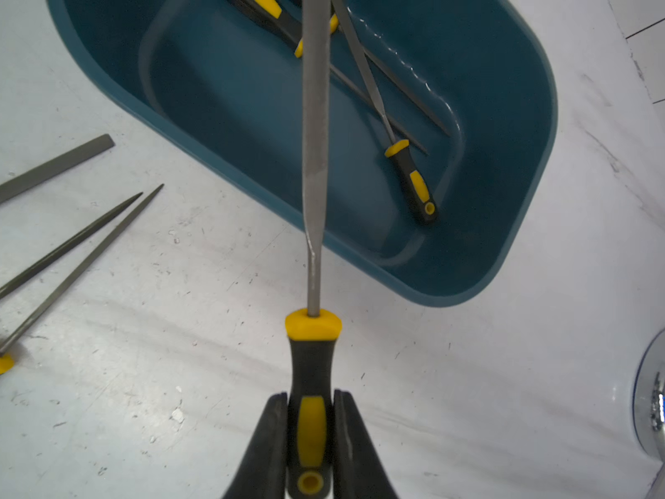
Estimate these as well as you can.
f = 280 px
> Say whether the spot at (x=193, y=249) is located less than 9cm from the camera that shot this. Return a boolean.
false
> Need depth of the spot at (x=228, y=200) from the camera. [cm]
17.7cm
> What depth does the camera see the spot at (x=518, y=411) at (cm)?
27.5cm
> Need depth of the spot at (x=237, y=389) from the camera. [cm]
18.0cm
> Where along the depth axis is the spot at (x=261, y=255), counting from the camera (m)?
0.185m
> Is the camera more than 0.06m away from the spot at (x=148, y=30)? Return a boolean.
true
